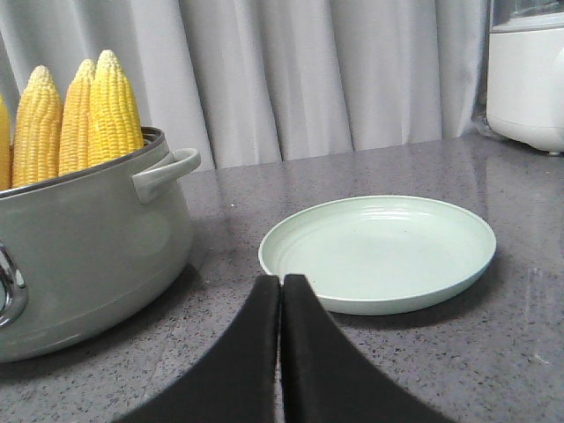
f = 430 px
Euclidean distance, fingertips → the corn at (x=116, y=136), in centimeters?
=> ~33.0 cm
How far does the hand have to reach forward to get level with the pot, in centimeters?
=> ~18.1 cm
teleop check: sideways distance from claw to the pot, in centimeters?
=> 13.0 cm to the left
What's the left-right separation from the fingertips to the cream plate, in centimeters?
=> 8.9 cm to the right
how far do the fingers have to go forward to get to the cream plate
(in centimeters)
=> ~25.0 cm
